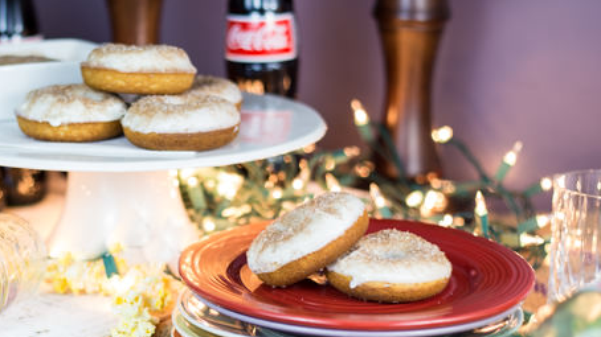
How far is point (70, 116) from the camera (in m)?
1.04
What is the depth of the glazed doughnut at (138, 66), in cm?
105.4
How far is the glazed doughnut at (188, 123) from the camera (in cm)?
100.0
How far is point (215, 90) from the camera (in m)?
1.12
